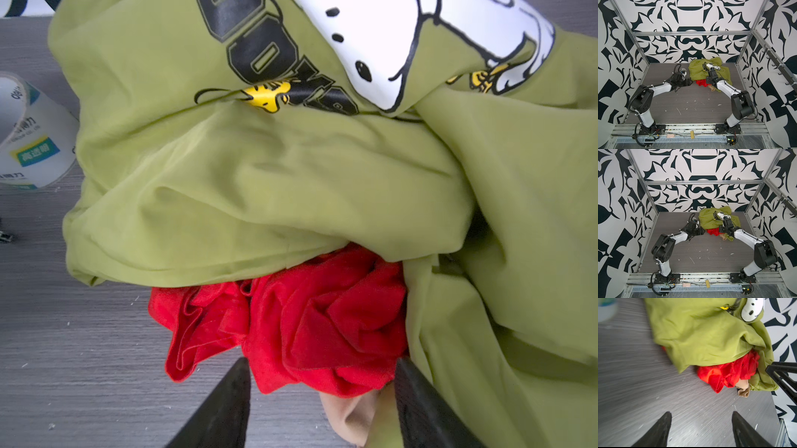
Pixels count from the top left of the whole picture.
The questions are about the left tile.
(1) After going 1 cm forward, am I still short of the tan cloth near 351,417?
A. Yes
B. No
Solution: A.
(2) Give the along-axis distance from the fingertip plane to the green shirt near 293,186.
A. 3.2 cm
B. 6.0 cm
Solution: B.
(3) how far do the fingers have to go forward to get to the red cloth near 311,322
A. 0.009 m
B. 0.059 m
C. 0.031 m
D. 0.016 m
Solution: C.
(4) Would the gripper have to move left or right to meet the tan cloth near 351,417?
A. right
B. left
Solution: A.
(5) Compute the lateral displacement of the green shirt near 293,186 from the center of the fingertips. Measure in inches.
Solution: left by 0.6 in
